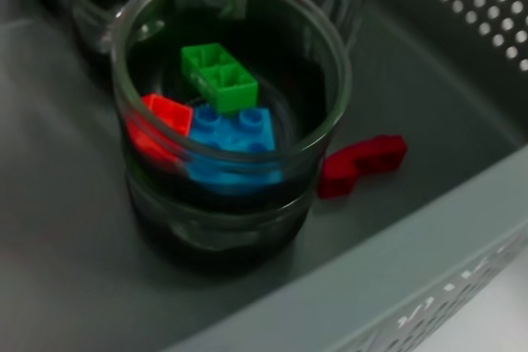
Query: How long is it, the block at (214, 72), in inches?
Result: 1.3 in.
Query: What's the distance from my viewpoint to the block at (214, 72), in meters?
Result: 0.217 m.
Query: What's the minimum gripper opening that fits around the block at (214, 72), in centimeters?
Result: 1.9 cm.
